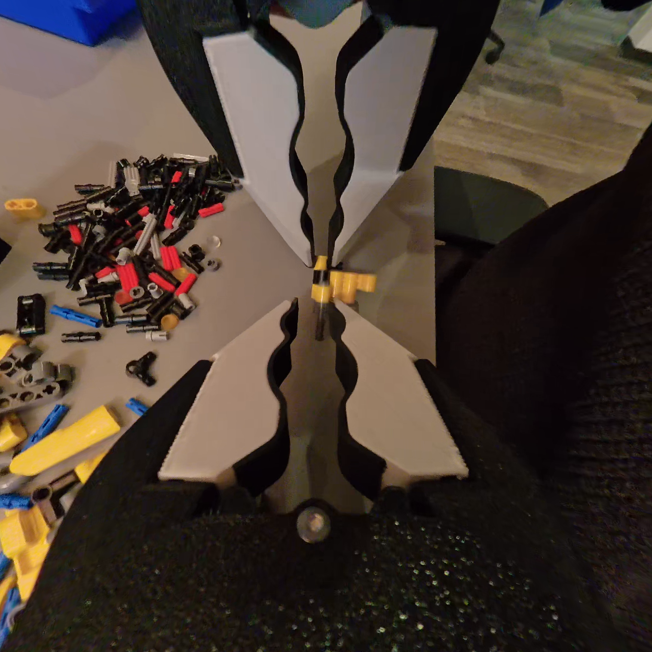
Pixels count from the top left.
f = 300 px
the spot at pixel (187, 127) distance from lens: 22.2 centimeters.
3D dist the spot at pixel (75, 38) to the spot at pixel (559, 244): 37.8 centimeters.
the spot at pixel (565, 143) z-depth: 159.2 centimeters.
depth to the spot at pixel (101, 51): 23.7 centimeters.
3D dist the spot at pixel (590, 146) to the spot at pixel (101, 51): 217.0 centimeters.
